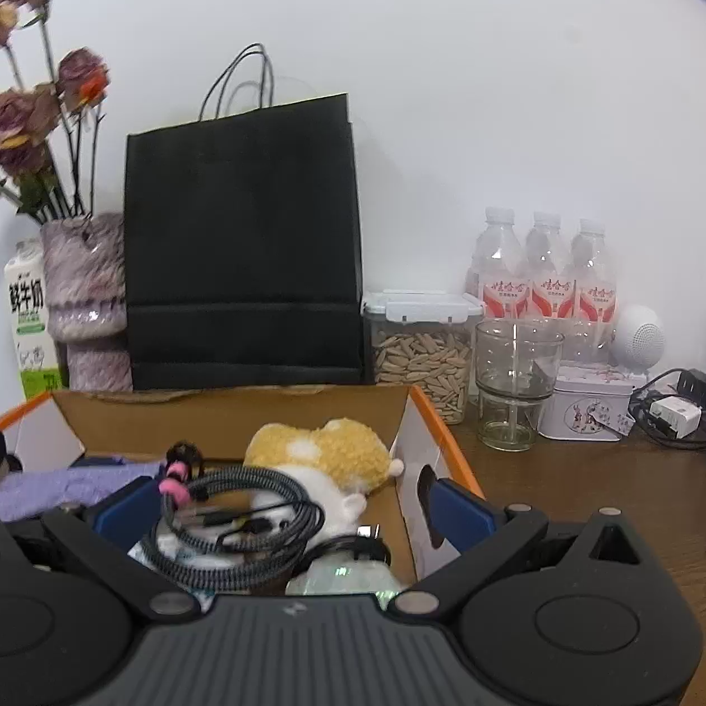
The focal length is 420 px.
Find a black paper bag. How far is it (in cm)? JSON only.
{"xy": [244, 234], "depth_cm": 39.4}
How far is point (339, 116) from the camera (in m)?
0.324
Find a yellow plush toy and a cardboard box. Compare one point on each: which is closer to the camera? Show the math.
Yellow plush toy: pixel (344, 448), depth ≈ 27.6 cm
Cardboard box: pixel (60, 426), depth ≈ 34.6 cm
Compare the depths: 27.6 < 34.6
Closer: yellow plush toy
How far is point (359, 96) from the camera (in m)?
0.416
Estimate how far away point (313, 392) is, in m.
0.331
